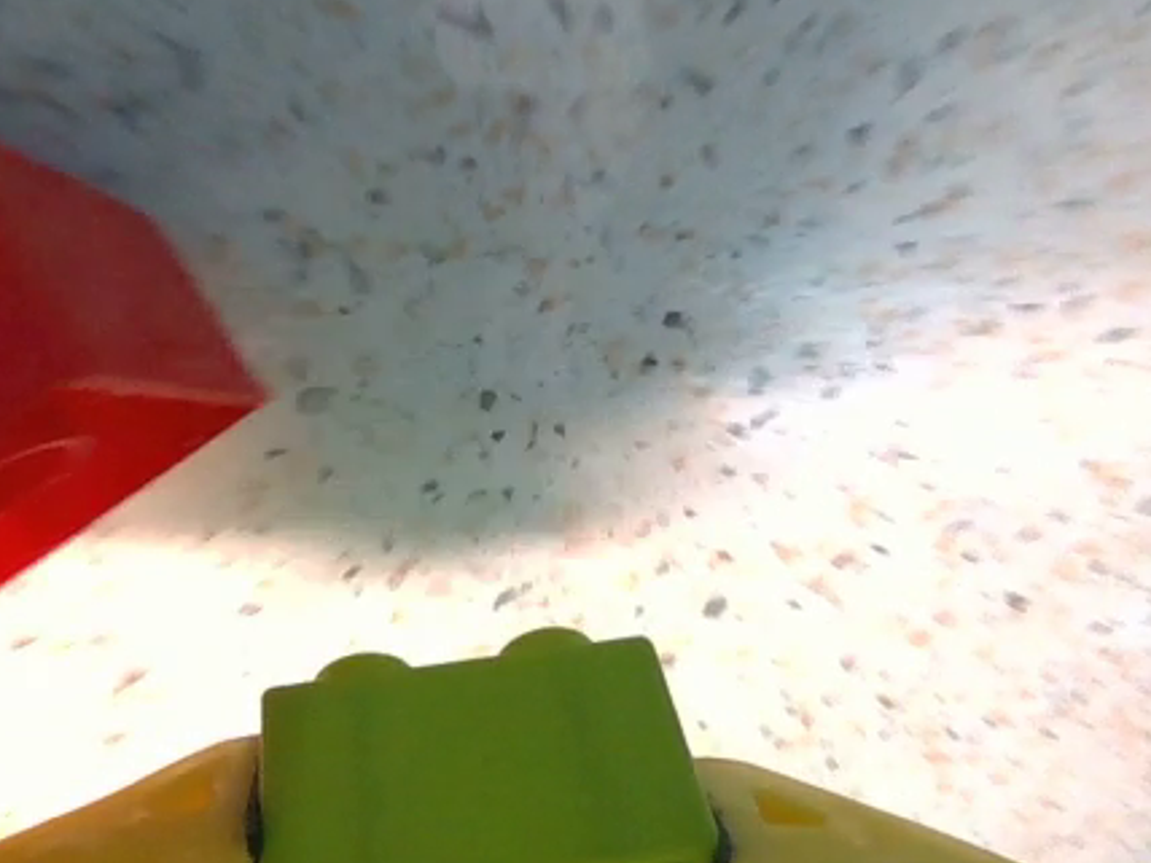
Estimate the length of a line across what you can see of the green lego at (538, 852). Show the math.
Real size ≈ 3.1 cm
Edges: (262, 852), (713, 852)
Size in the image = 713 - 262 = 451 px
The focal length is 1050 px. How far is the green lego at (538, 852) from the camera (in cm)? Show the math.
Depth = focal length * real size / size in the image = 1050 * 3.1 / 451 = 7.2 cm
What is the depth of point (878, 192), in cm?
10.7
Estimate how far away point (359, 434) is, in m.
0.107
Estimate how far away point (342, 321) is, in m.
0.100
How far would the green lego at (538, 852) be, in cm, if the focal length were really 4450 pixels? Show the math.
Depth = focal length * real size / size in the image = 4450 * 3.1 / 451 = 30.6 cm
